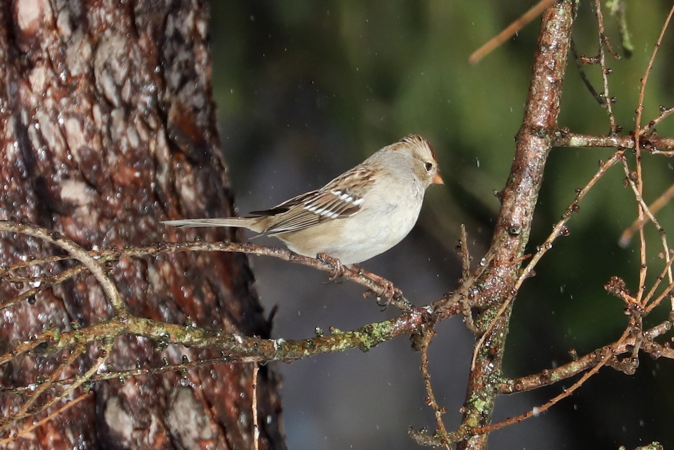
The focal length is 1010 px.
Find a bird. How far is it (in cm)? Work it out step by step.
Position in the image: (350, 207)
Edges: (164, 223), (441, 176)
Size in the image = sqrt((441 - 164)**2 + (223 - 176)**2) = 281 px
True size ~ 15.2 cm
Depth = focal length * true size / size in the image = 1010 * 15.2 / 281 = 54.6 cm
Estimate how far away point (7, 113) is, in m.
0.51
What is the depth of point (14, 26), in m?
0.51
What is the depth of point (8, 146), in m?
0.51
